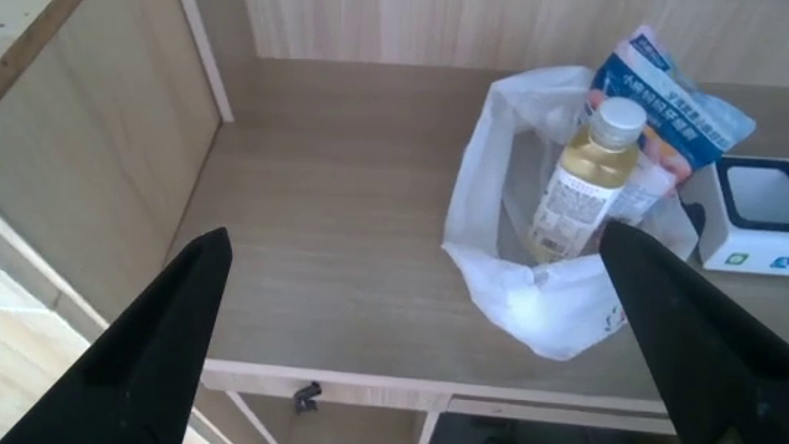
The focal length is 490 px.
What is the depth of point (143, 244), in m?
0.48
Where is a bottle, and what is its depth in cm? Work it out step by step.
Location: (595, 166)
Edge pixels: (556, 163), (614, 198)
Size in pixels = sqrt((614 - 556)^2 + (198 - 163)^2) = 68 px
True size: about 5.9 cm
Depth = focal length * true size / size in pixels = 490 * 5.9 / 68 = 42.5 cm
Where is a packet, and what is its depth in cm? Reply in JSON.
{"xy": [697, 125], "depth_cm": 44.5}
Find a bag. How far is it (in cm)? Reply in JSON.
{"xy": [550, 303], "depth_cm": 39.1}
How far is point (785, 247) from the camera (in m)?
0.49
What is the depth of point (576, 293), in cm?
39.3
